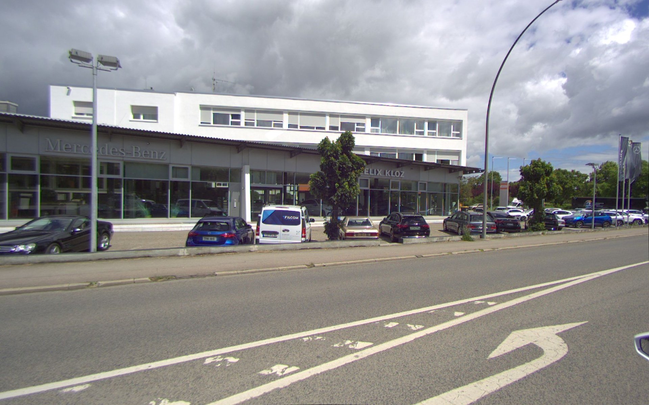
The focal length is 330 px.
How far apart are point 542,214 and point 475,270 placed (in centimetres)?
1944

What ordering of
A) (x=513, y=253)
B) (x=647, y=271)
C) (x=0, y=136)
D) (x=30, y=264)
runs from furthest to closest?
(x=0, y=136) → (x=513, y=253) → (x=647, y=271) → (x=30, y=264)

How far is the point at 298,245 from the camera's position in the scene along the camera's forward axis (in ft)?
35.6

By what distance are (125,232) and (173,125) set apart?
16349 millimetres

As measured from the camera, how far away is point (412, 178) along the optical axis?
31.1 m

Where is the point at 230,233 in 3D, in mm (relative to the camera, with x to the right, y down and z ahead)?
(-3214, 917, 11126)

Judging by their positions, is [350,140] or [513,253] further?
[350,140]

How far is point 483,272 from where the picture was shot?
778cm

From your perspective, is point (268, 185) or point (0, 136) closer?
point (0, 136)

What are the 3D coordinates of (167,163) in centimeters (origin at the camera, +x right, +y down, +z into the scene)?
(-957, -241, 2001)

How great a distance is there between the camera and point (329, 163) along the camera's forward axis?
13.5 metres

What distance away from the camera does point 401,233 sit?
640 inches

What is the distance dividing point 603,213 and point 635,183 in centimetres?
3970

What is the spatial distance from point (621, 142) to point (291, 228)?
131ft

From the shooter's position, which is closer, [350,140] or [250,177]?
[350,140]

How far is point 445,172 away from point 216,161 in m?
22.2

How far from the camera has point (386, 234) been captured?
61.4 ft

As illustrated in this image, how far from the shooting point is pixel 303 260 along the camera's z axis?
28.2 feet

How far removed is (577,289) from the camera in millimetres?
6247

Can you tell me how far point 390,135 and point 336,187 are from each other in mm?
19990

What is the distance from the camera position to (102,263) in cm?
745

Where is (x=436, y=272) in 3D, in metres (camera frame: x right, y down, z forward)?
(2.52, 1.48, 7.62)

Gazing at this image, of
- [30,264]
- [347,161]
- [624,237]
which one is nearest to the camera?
[30,264]
